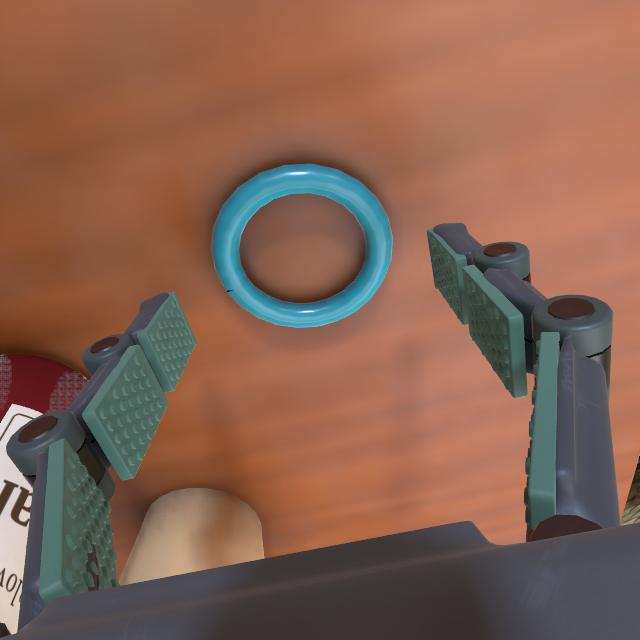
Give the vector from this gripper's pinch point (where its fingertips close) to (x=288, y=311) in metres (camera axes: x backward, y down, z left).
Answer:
(-0.051, 0.001, 0.010)

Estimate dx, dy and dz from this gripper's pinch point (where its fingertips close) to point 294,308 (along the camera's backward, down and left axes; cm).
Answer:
(-5.3, 0.0, 0.7)

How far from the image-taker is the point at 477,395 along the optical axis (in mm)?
279

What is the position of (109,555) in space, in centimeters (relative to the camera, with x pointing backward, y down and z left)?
(-10.3, 5.1, 4.6)

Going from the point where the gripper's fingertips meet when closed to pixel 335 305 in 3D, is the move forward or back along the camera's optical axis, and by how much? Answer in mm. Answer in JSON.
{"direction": "forward", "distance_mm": 50}

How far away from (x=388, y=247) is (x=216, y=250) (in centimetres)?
7.4

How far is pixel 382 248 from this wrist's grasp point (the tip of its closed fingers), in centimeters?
5.2

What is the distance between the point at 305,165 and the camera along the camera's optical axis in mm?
183

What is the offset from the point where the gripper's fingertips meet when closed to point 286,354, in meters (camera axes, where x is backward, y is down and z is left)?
(-0.080, 0.024, 0.013)

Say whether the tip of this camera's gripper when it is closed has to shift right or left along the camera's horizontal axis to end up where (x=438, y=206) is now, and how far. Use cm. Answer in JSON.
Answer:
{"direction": "right", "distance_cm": 5.7}

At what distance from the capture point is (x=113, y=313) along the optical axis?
0.227m

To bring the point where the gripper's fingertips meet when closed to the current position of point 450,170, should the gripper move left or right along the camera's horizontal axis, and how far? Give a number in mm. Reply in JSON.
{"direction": "right", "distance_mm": 59}

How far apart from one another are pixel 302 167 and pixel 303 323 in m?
0.073

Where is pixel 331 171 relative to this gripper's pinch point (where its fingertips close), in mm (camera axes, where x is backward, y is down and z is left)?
(-14, -53, -10)

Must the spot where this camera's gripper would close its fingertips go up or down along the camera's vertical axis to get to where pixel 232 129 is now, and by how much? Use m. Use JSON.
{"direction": "up", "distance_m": 0.068}

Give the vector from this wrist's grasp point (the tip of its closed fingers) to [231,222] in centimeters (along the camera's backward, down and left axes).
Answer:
(-2.0, -3.4, 3.1)

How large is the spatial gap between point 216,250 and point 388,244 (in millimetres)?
73

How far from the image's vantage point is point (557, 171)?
7.81 inches

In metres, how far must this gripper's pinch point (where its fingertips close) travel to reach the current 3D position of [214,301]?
0.073

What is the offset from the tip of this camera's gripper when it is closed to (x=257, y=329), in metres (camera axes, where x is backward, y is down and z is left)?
(-0.069, 0.010, 0.027)
